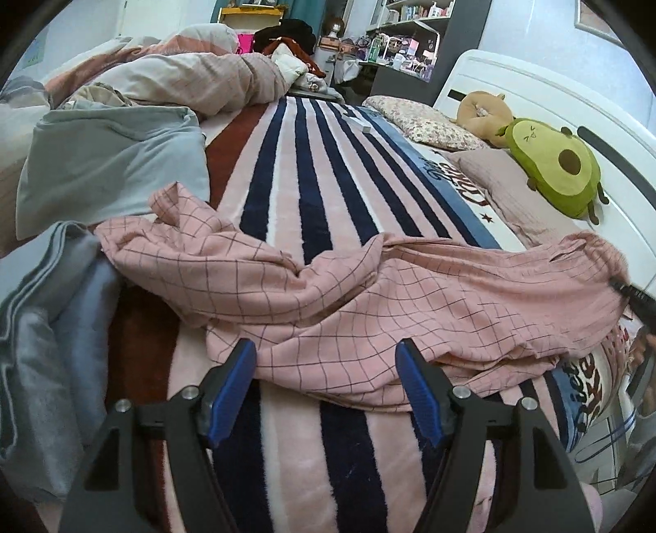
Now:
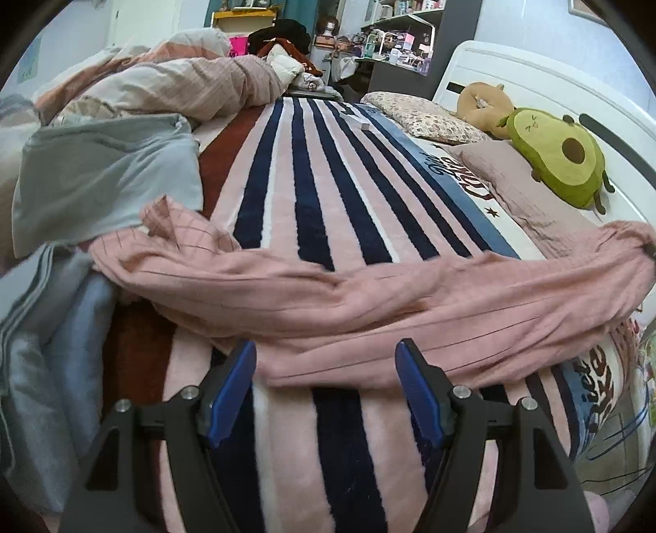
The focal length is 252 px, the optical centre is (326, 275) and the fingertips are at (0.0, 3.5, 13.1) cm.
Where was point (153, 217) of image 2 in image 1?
[162, 204]
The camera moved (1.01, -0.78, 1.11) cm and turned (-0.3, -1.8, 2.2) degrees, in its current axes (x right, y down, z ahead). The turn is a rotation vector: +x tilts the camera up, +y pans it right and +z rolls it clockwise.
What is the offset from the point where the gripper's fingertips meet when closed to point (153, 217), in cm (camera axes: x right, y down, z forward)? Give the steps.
Match in image 1: (162, 204)
Lens distortion: too large to triangulate
Depth ≈ 18.6 cm
Right of the camera ≈ -15.9 cm
Down from the camera ≈ -5.3 cm
Offset = (right, down, depth) - fingertips = (-15.9, -5.3, 18.6) - (0.0, 3.5, 13.1) = (-15.9, -8.8, 5.5) cm
If I closed now, would that point be between the fingertips? no
